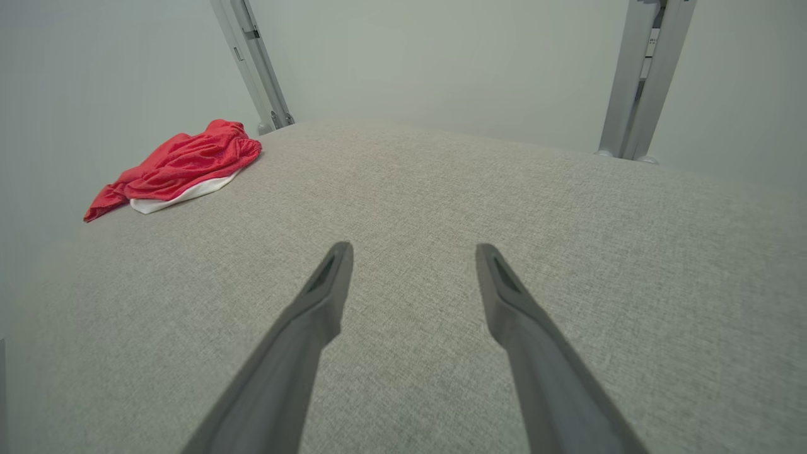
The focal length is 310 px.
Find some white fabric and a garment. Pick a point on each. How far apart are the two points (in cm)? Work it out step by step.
White fabric: at (147, 205), depth: about 35.3 cm
Garment: at (197, 158), depth: about 35.8 cm
Gap in the image plane: about 7.9 cm
Depth gap = 35.8 - 35.3 = 0.5 cm
Distance = sqrt(gap in the image plane^2 + depth gap^2) = sqrt(7.9^2 + 0.5^2) = 7.9 cm
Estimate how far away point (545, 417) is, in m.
0.061
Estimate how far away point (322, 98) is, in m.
0.927
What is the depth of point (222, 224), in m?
0.298
